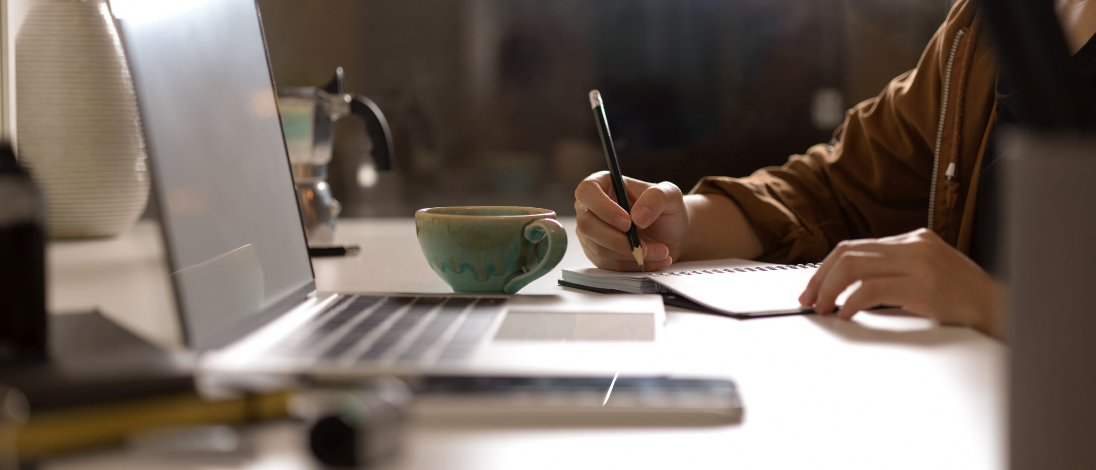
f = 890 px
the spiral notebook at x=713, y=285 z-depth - 25 inches
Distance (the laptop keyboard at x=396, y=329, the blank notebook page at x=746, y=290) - 10 inches
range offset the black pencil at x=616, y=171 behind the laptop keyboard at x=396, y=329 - 9 inches
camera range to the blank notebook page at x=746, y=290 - 24 inches
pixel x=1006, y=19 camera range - 12 inches
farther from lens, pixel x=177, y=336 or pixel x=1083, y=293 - Pixel x=177, y=336
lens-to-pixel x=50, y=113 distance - 33 inches
